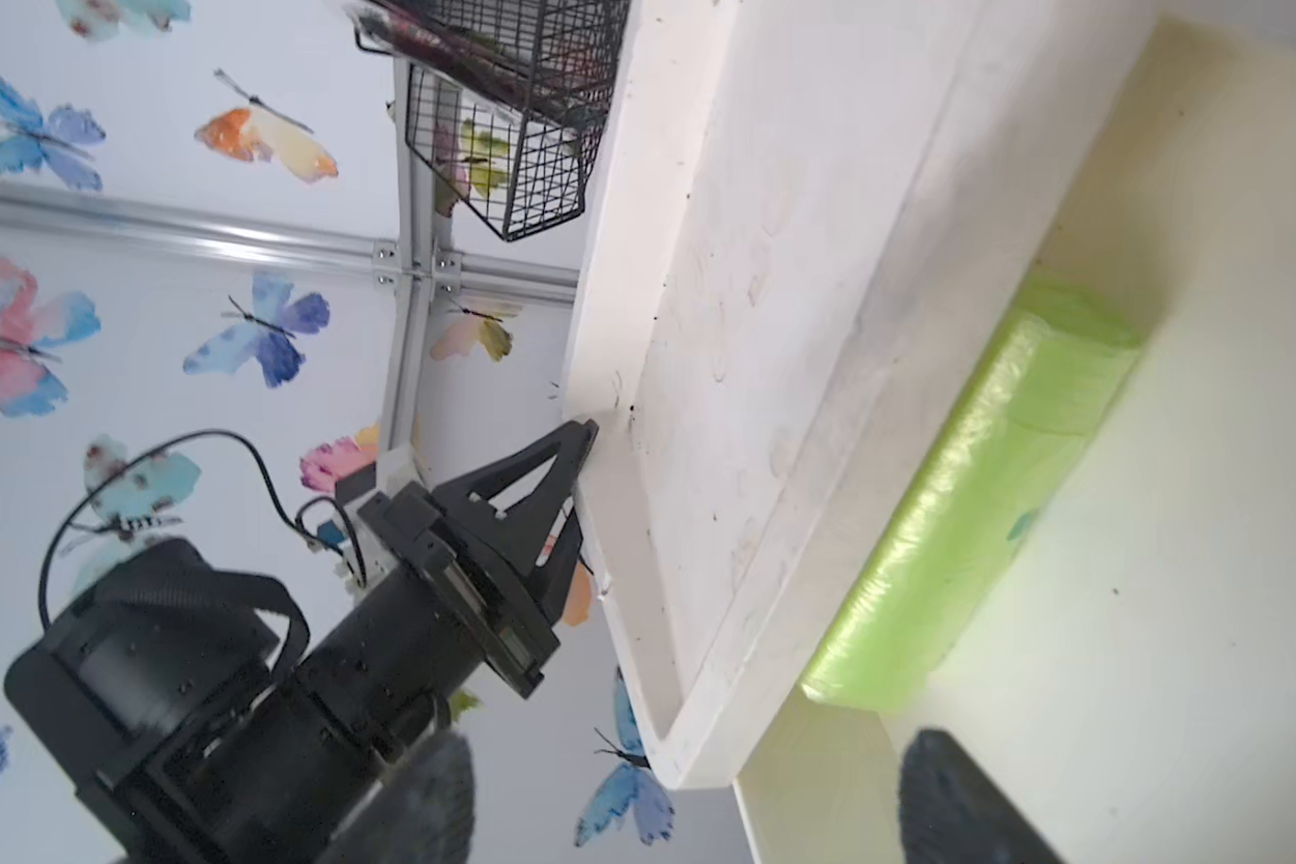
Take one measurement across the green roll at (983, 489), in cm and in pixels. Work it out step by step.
True size ≈ 13.3 cm
Edge pixels: (860, 707), (1093, 297)
Apparent size = √((1093 − 860)² + (707 − 297)²) = 472 px
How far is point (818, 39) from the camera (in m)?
0.201
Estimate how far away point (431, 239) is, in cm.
71.1
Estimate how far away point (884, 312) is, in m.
0.139
